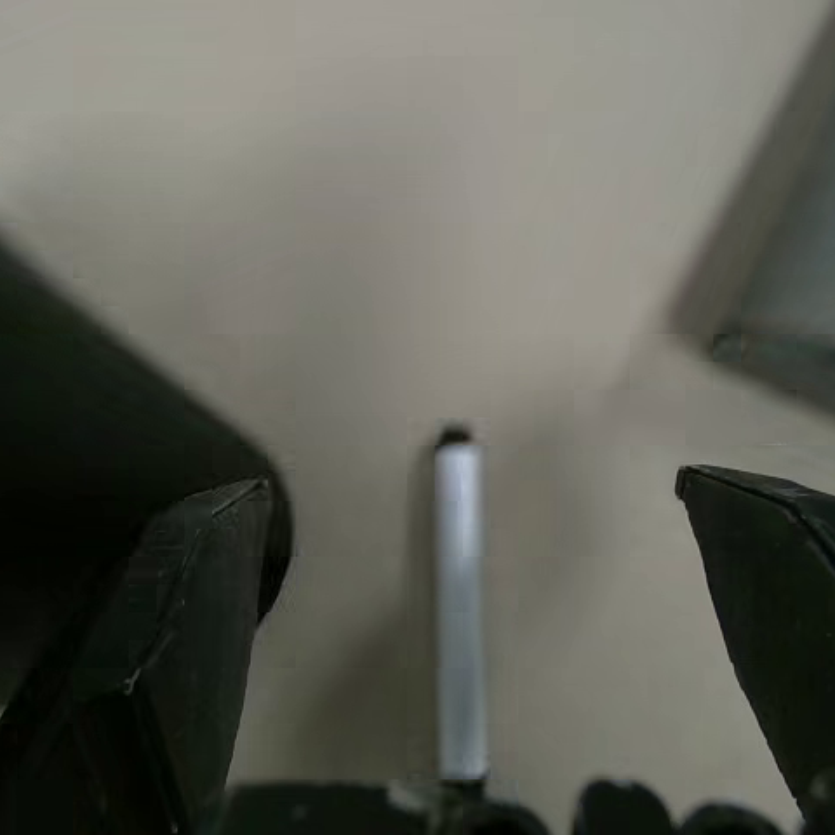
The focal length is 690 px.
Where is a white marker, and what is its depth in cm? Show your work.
Pixel: (456, 609)
Endpoints: (456, 426), (462, 780)
Size in the image = √((462 − 456)² + (780 − 426)²) = 354 px
True size ≈ 7.5 cm
Depth = focal length × true size ÷ size in the image = 690 × 7.5 ÷ 354 = 14.6 cm
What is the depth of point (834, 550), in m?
0.071
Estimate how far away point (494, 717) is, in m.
0.140
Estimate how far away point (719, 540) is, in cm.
9.5
